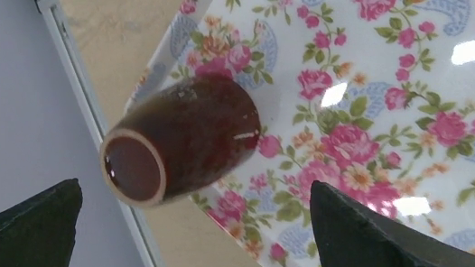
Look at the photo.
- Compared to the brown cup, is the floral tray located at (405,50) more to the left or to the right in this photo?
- Right
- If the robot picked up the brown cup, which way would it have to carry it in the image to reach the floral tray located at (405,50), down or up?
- Up
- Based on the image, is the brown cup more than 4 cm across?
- Yep
